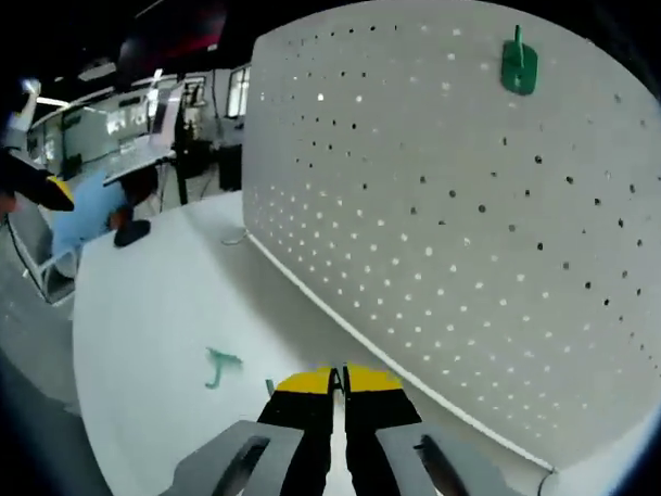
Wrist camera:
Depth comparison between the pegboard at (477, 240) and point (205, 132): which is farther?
That would be point (205, 132).
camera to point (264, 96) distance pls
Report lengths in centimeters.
27.1 cm, roughly.
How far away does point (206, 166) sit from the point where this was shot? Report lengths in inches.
130.2 in from the camera.
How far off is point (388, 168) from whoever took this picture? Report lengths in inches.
About 7.1 in from the camera.
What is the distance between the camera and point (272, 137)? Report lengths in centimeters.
Around 28.2 cm.
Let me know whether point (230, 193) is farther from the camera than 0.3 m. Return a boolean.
True
